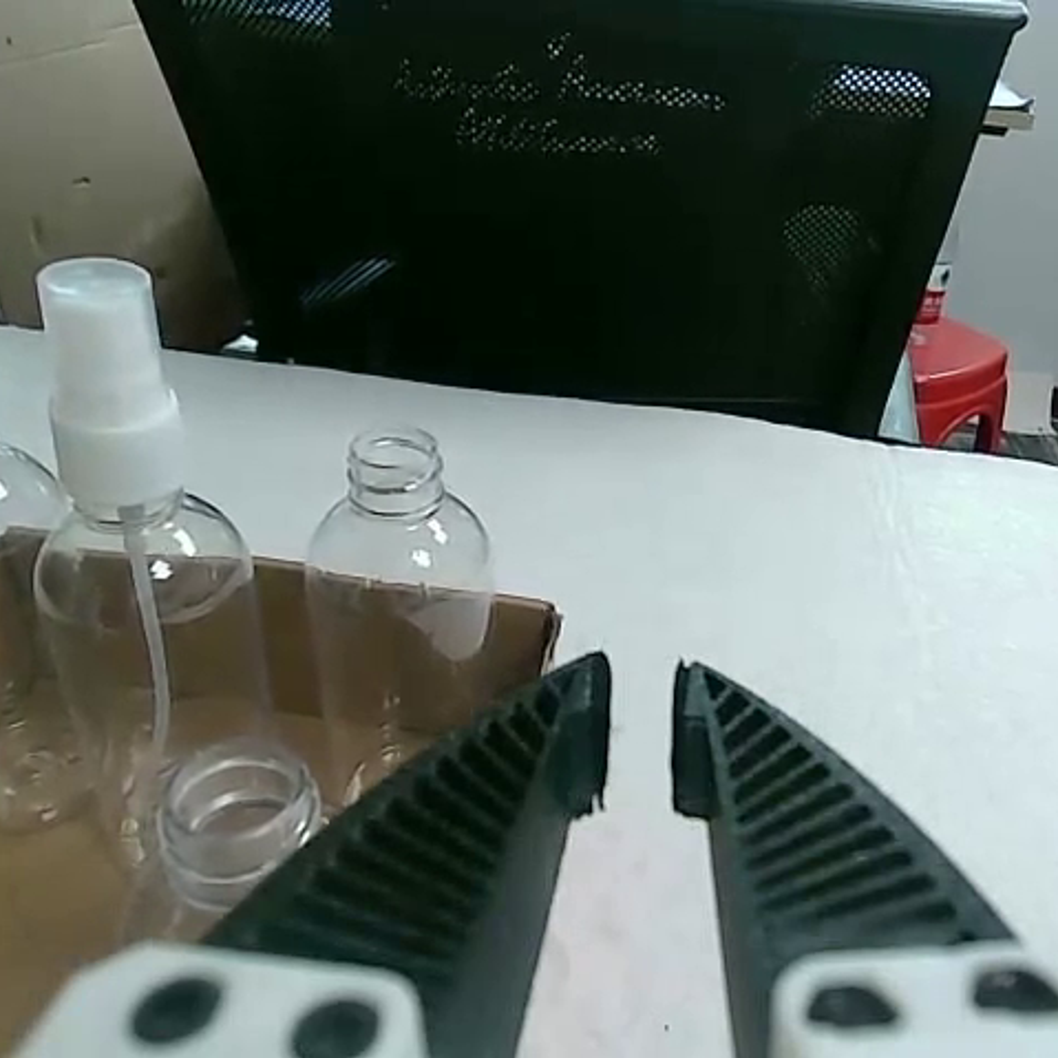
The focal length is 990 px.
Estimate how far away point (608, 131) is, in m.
0.556
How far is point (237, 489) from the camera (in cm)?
42.2
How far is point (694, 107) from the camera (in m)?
0.539
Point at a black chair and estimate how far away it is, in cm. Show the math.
Position in the image: (584, 199)
Edges: (217, 218), (950, 218)
Apparent size = 950 - 217 = 733 px
Real size: about 46.5 cm
Distance from the camera = focal length * real size / apparent size = 990 * 46.5 / 733 = 62.8 cm
